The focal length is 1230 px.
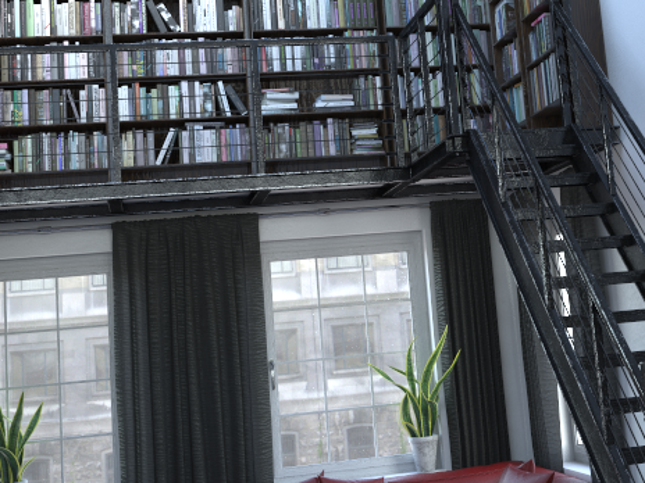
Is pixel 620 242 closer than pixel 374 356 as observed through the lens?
Yes

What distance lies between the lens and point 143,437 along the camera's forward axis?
26.2ft

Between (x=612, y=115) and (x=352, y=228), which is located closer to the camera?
(x=612, y=115)

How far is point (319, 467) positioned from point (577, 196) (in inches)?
105

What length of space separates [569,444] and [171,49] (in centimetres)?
360

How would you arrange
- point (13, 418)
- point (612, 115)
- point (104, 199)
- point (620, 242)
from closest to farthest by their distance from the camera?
1. point (620, 242)
2. point (612, 115)
3. point (104, 199)
4. point (13, 418)

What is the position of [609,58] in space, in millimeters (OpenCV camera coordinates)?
(1571, -994, 6591)

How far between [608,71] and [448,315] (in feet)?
7.64

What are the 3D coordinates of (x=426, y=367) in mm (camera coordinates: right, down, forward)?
(680, 815, 8158)

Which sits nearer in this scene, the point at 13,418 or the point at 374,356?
the point at 13,418

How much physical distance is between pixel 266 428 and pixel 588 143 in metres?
3.05

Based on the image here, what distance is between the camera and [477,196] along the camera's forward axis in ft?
28.0

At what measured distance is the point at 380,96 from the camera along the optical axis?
325 inches

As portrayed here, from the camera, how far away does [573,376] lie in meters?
5.06

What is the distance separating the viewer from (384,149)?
27.2ft

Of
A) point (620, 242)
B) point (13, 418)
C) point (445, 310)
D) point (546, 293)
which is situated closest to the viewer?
point (546, 293)

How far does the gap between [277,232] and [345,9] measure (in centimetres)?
157

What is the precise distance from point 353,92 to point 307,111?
0.37 m

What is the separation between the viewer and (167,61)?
8.07 metres

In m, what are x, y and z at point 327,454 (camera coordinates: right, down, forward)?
(0.04, 1.40, 8.41)

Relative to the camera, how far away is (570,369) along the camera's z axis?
16.7 ft

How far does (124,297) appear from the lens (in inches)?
318

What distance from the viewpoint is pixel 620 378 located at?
683 centimetres
